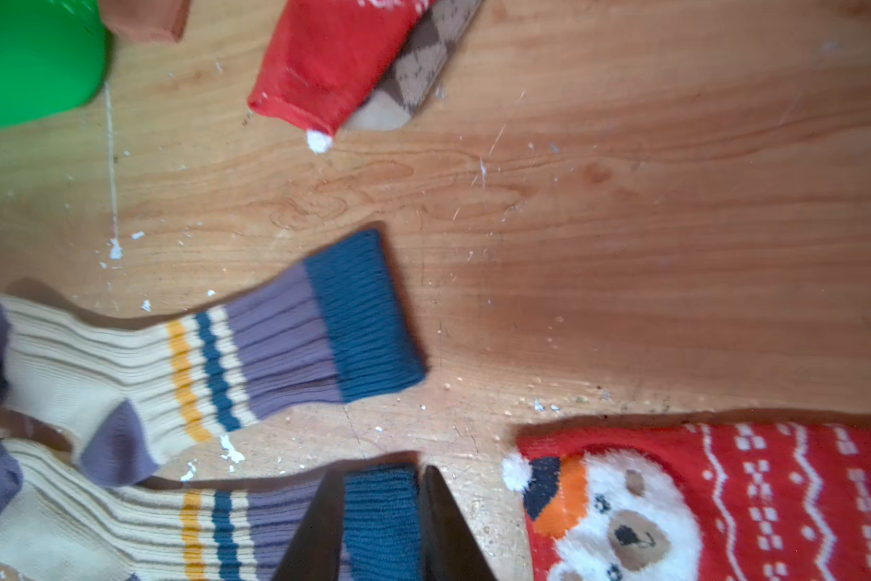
Measure the sideways offset of the red snowflake sock @ <733, 515> from the jaws. -> 127 mm to the right
How far should the end effector advance along its axis to be level with the red snowflake sock @ <733, 515>? -> 18 mm
